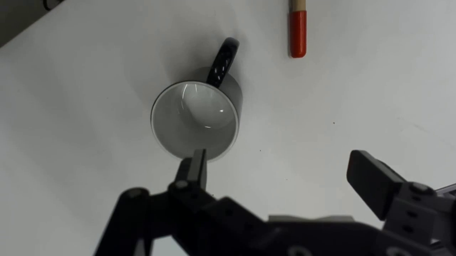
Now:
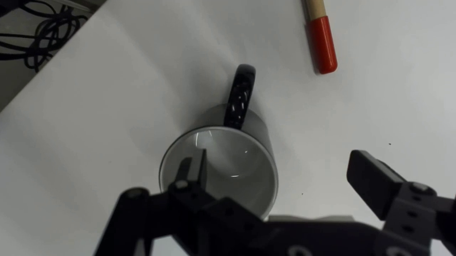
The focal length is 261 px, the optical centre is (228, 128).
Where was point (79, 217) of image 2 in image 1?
[71, 141]
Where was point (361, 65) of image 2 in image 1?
[325, 57]
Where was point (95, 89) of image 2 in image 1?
[100, 33]
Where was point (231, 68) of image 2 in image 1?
[220, 38]
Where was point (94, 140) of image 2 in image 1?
[93, 78]
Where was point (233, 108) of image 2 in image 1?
[216, 71]
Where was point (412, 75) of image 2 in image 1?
[361, 73]
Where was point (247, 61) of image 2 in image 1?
[235, 35]
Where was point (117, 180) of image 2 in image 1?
[108, 115]
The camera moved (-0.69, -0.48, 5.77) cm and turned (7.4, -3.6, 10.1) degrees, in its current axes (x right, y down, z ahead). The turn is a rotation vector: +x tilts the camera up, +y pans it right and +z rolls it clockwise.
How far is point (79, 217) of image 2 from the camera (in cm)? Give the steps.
Match in image 1: (71, 141)
Lens distortion: small
With the camera's turn undone = (71, 141) rotated by (-7.4, 3.6, -10.1) degrees = (97, 200)
Shift in x = 97 - 79 = 18 px
Pixels from centre = 97 - 228 = -131 px
Depth = (focal length * move right - pixels from centre * move ahead) / shift = (261 * (-0.69) - (-131) * 5.77) / 18 = (-180.09 - (-755.87)) / 18 = 575.78 / 18 = 32.0 cm
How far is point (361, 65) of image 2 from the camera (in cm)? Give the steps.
Match in image 1: (325, 57)
Lens distortion: small
With the camera's turn undone = (325, 57) rotated by (-7.4, 3.6, -10.1) degrees = (330, 74)
Shift in x = 330 - 361 = -31 px
Pixels from centre = 330 - 228 = 102 px
Depth = (focal length * move right - pixels from centre * move ahead) / shift = (261 * (-0.69) - 102 * 5.77) / (-31) = (-180.09 - 588.54) / (-31) = -768.63 / (-31) = 24.8 cm
